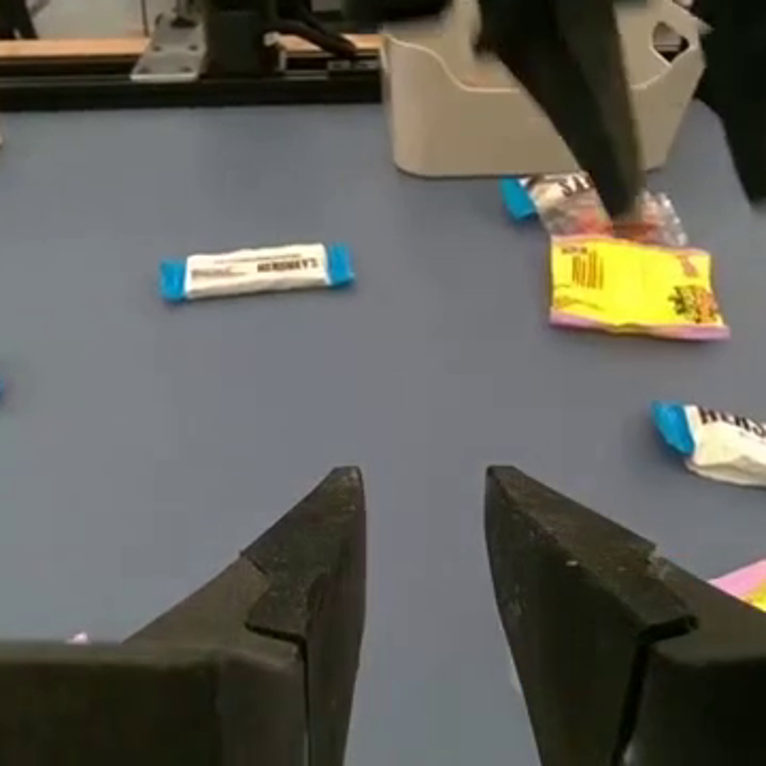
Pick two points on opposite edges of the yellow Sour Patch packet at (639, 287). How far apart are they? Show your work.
Physical size ≈ 7.3 cm
Endpoints: (552, 278), (713, 296)
Size in pixels = √((713 - 552)² + (296 - 278)²) = 162 px
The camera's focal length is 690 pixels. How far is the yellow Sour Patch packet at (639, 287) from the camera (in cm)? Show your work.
Depth = focal length × physical size / size in pixels = 690 × 7.3 / 162 = 31.1 cm
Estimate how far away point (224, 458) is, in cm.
26.4
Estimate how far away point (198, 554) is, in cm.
23.2
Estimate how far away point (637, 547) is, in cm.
7.6
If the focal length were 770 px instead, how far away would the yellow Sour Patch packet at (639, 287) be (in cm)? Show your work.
Depth = focal length × physical size / size in pixels = 770 × 7.3 / 162 = 34.7 cm
